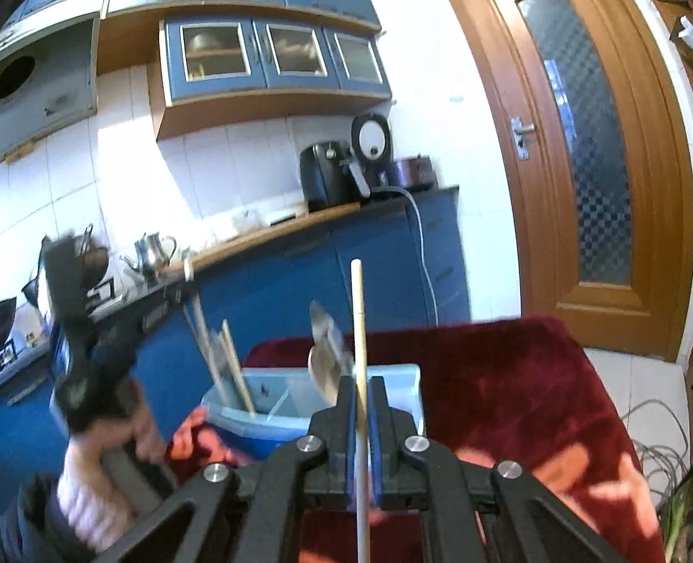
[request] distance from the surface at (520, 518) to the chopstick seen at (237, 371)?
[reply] 28.1 cm
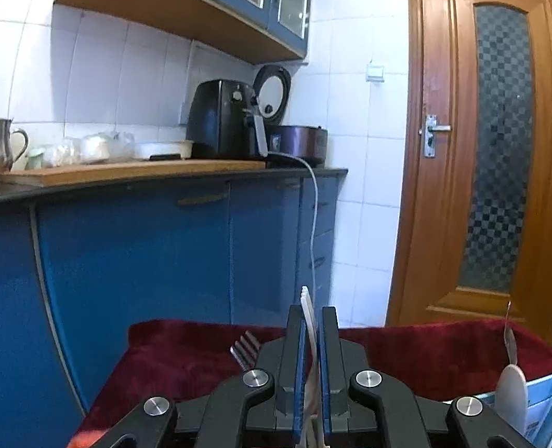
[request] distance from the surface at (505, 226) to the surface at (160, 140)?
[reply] 142.6 cm
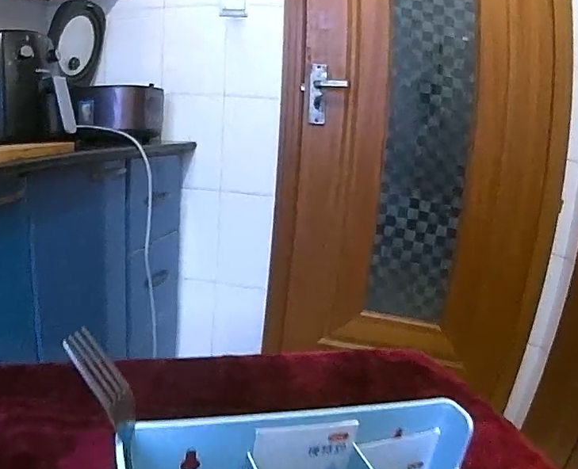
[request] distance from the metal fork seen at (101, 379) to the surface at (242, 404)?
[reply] 26.0 cm
